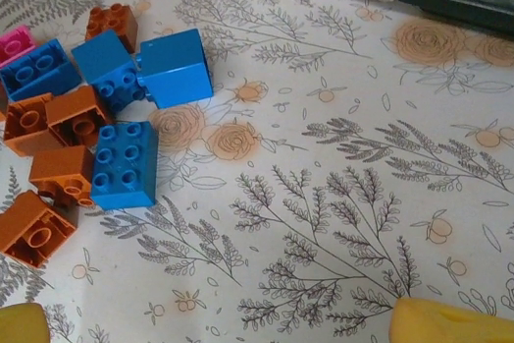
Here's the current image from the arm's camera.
Query: how far to the blue brick seen at x=126, y=162 from the fingertips
(Unit: metres) Reply in plain English.
Result: Looks like 0.141 m.
Query: For alignment with the pink brick seen at x=17, y=42, is a rightward move of the end effector required?
Result: no
Query: Along the gripper's pointing direction, would the pink brick seen at x=17, y=42 lie beyond a 0.098 m advance?
Result: yes
Query: Am I supposed to move up or down in my camera frame to point at the pink brick seen at x=17, y=42? Reply in plain English.
Result: Needs to go up.
